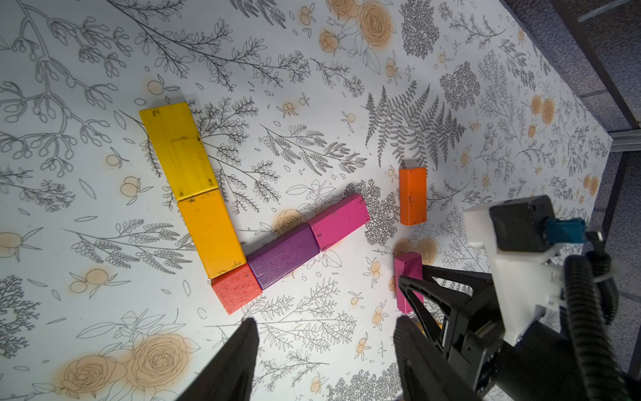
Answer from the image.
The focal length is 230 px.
Query: Is the fingertip distance to the magenta block @ column 338, row 221 shorter than 20 cm?
[A] Yes
[B] No
Result: [A] Yes
Query: For a straight-on approach to the yellow block @ column 178, row 148, what lateral and vertical repositioning does the gripper need first?
[A] left: 10.1 cm, up: 4.7 cm
[B] right: 10.1 cm, up: 4.7 cm
[C] right: 10.1 cm, down: 4.7 cm
[D] left: 10.1 cm, down: 4.7 cm
Result: [A] left: 10.1 cm, up: 4.7 cm
Query: Determine whether the amber block @ column 211, row 233 is within 30 cm of the end-effector fingertips.
[A] Yes
[B] No
Result: [A] Yes
Query: How far sideways must you move the gripper to be aligned with the red block @ column 236, row 287?
[A] left: 7.1 cm
[B] right: 7.1 cm
Result: [A] left: 7.1 cm
Query: How far should the hand move laterally to line up with the purple block @ column 282, row 255?
[A] left: 3.6 cm
[B] right: 3.6 cm
Result: [A] left: 3.6 cm
